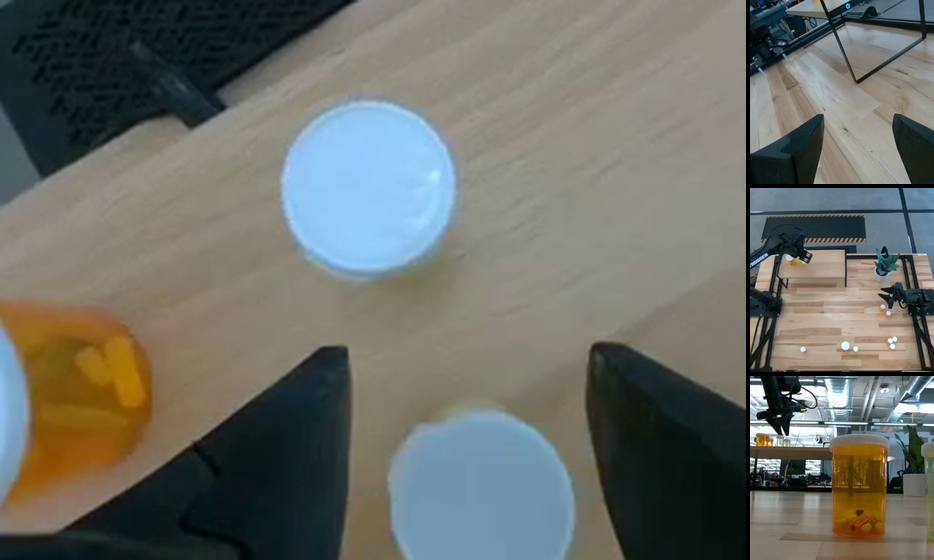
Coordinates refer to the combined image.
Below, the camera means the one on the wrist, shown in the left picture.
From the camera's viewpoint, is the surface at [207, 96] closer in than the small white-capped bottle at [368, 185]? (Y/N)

N.

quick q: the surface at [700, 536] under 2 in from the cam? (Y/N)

N.

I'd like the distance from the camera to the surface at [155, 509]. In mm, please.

64 mm.

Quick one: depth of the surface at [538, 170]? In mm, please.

Roughly 177 mm.

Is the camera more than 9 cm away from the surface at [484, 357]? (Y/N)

Y.

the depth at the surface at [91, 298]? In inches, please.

Close to 7.3 in.

